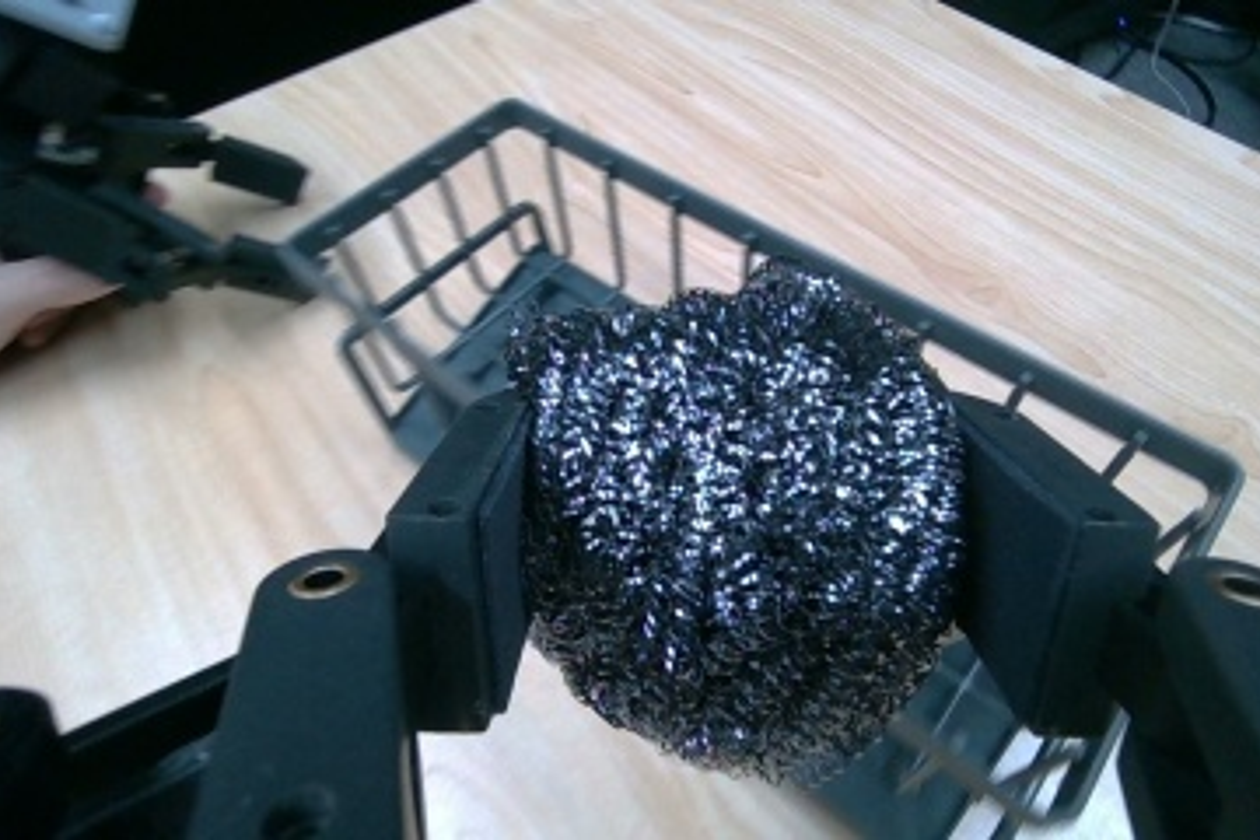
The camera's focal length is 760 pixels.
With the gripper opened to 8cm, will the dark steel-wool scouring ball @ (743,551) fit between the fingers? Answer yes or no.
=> Yes
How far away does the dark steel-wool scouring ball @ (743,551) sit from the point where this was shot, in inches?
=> 3.2in
